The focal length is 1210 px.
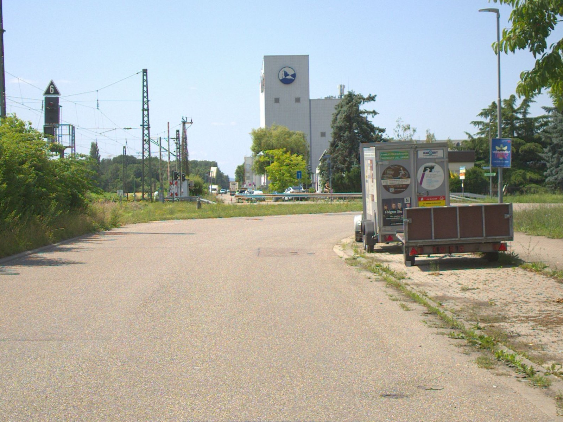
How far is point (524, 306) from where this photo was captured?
584 inches

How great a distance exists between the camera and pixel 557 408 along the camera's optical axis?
8.38 meters

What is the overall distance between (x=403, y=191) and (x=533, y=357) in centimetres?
1607

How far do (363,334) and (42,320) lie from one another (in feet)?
11.7

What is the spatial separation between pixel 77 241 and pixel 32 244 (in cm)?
509

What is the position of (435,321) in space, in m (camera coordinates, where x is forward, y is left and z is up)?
(13.52, -1.73, -1.23)

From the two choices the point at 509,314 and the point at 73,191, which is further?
the point at 73,191

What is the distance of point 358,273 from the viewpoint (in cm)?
2066

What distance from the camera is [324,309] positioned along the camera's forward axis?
14829 millimetres

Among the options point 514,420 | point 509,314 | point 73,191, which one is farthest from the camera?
point 73,191

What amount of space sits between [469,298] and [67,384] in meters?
8.17

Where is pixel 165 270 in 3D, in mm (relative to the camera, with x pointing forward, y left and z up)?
(21109, 2031, -1037)

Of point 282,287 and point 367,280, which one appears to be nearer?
point 282,287

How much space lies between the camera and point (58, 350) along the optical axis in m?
10.9

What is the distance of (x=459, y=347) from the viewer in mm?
11461

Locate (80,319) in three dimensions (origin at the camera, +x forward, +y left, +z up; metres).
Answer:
(13.45, 2.25, -1.21)

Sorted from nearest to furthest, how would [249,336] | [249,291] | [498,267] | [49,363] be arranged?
[49,363] < [249,336] < [249,291] < [498,267]

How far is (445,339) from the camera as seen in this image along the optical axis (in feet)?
39.5

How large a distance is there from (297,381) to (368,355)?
1564mm

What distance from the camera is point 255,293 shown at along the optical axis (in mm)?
16925

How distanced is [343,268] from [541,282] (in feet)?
16.5

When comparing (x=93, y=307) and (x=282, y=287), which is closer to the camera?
(x=93, y=307)

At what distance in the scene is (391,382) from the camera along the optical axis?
370 inches
